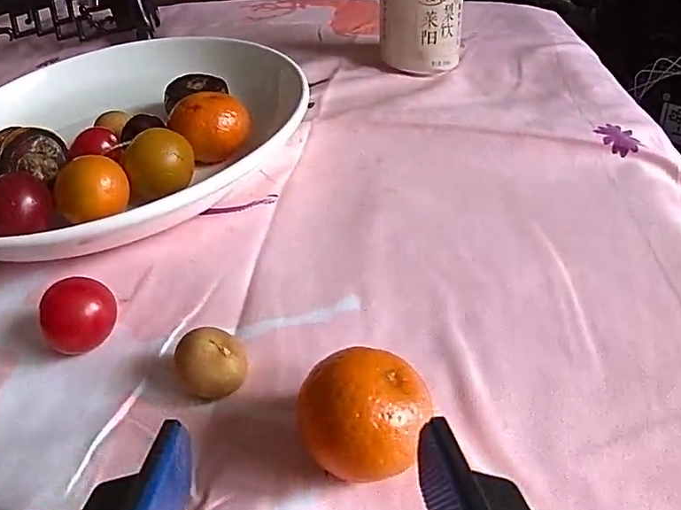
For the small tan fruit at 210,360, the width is 2.5 centimetres.
